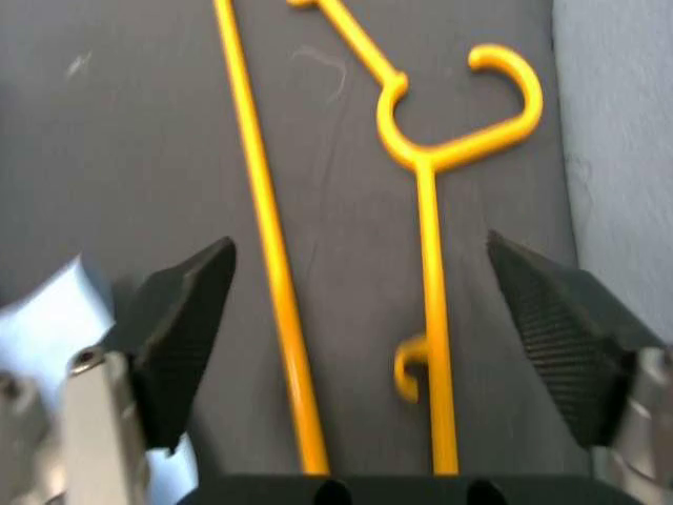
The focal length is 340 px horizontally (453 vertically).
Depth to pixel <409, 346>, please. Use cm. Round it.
17 cm.
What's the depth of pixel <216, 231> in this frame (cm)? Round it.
20 cm.
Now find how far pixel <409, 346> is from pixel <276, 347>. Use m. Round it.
0.07 m.
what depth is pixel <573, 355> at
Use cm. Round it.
8 cm.
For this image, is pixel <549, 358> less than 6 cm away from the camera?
No.
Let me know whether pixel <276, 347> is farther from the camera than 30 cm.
No.
